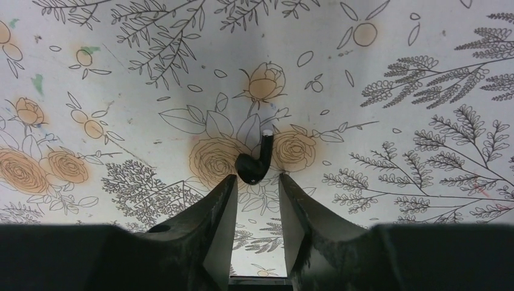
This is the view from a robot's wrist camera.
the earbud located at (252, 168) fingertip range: 0.9 centimeters
